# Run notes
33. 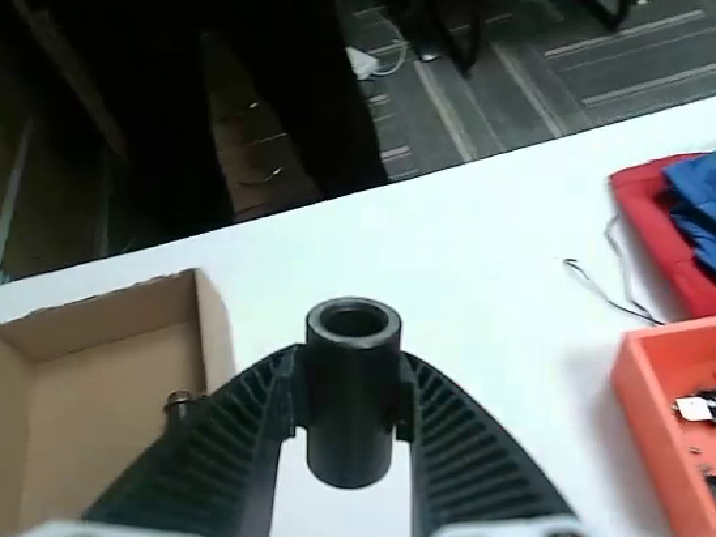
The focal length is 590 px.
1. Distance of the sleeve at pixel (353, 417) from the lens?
Roughly 133 millimeters.
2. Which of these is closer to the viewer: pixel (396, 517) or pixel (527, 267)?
Pixel (396, 517).
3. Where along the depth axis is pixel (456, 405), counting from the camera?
Roughly 116 millimeters.
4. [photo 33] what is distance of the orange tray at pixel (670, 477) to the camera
Roughly 280 millimeters.
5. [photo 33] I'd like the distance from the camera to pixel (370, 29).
Roughly 1731 millimeters.
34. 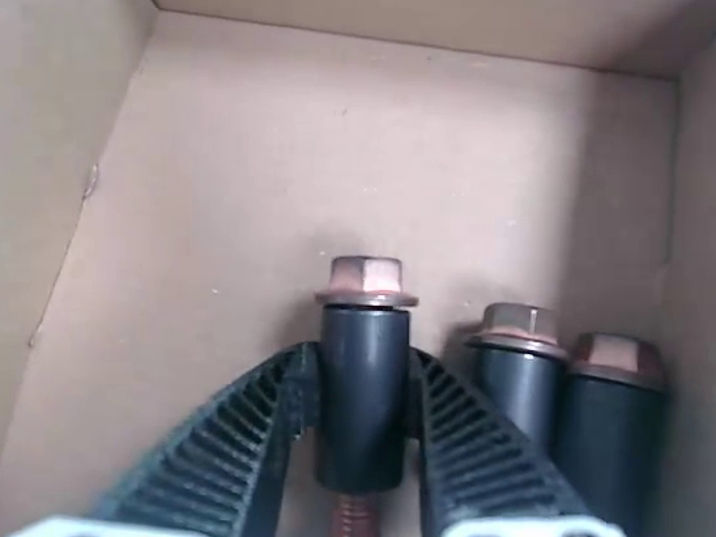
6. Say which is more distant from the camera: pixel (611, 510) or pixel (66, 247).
Pixel (66, 247).
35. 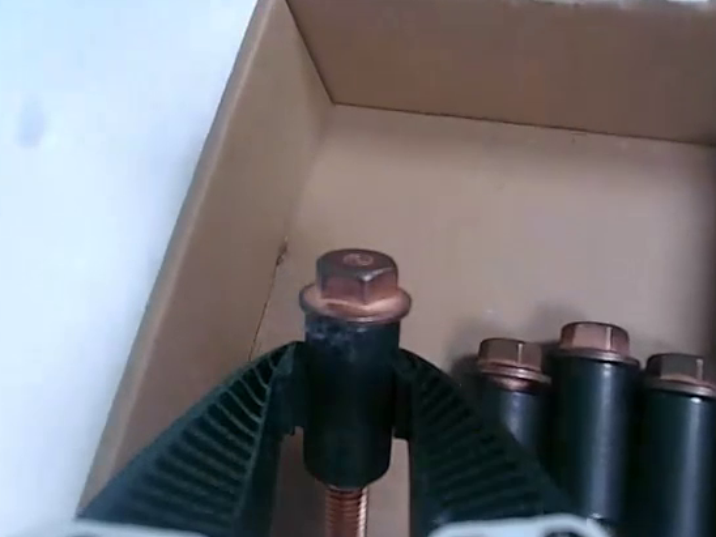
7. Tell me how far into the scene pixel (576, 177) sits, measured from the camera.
Roughly 176 millimeters.
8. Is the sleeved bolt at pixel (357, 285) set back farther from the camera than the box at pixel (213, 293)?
No.
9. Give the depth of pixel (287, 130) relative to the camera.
Roughly 173 millimeters.
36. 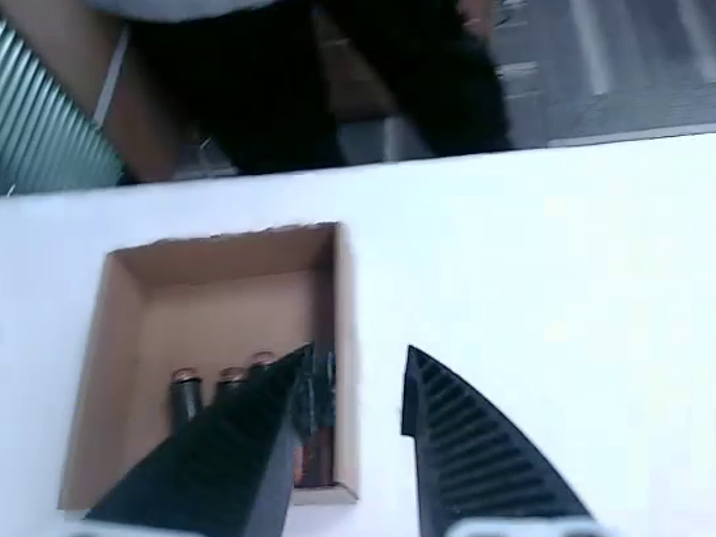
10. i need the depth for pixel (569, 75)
Roughly 1255 millimeters.
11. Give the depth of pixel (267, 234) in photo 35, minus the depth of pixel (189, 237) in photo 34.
23 millimeters.
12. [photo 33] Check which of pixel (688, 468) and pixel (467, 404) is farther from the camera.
Pixel (688, 468).
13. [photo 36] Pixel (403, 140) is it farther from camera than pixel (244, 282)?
Yes.
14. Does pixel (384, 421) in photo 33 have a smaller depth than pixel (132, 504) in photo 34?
No.
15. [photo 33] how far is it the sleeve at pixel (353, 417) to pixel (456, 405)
Roughly 27 millimeters.
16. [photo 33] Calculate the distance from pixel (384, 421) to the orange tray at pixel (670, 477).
Roughly 214 millimeters.
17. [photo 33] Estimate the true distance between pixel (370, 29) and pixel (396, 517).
Roughly 1638 millimeters.
